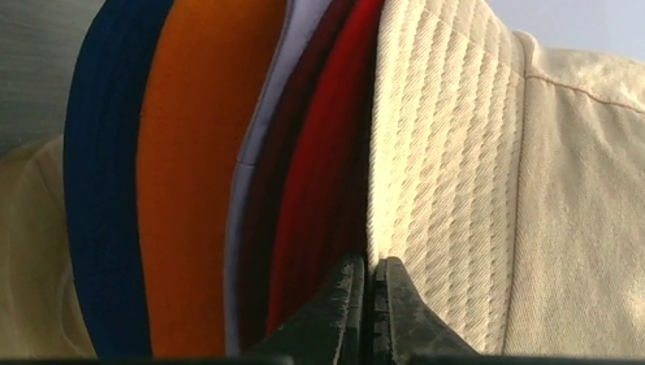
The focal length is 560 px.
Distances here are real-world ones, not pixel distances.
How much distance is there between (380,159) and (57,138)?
19.4 centimetres

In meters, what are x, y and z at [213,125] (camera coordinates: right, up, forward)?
(-0.035, 0.019, 0.189)

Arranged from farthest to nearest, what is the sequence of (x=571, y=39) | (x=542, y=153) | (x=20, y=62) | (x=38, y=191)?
(x=571, y=39) > (x=20, y=62) > (x=38, y=191) > (x=542, y=153)

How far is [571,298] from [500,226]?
3.4 centimetres

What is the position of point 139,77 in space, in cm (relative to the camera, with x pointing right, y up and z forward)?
(-6.6, 3.8, 21.3)

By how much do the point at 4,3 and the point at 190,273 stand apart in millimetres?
201

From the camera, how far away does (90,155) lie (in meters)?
0.211

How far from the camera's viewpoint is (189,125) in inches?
7.50

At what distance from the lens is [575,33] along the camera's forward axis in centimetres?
81.4

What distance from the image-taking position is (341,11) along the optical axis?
0.568ft

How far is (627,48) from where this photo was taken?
805 mm

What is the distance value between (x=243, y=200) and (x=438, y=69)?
73 millimetres

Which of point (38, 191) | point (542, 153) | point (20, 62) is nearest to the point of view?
point (542, 153)

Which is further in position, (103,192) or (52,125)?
(52,125)

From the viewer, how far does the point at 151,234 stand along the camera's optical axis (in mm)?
189

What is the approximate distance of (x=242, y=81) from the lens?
0.191m

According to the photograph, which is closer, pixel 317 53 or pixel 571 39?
pixel 317 53

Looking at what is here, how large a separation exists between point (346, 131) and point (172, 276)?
0.075 metres

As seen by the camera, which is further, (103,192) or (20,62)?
(20,62)

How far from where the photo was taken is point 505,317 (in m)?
0.171

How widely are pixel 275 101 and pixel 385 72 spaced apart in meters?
0.034

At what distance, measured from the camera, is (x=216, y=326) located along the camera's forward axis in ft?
0.593

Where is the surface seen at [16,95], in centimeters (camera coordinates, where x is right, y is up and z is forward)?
(-14.9, 4.2, 28.9)
